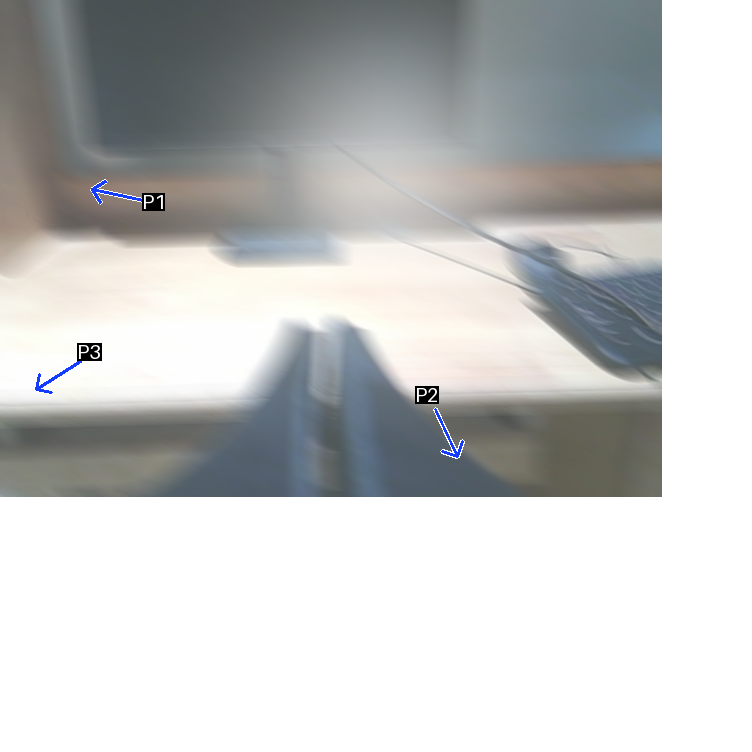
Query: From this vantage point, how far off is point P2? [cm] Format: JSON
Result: {"estimate_cm": 7.4}
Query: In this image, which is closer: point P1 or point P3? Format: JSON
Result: {"estimate": "point P3"}
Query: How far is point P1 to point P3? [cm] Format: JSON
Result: {"estimate_cm": 52.1}
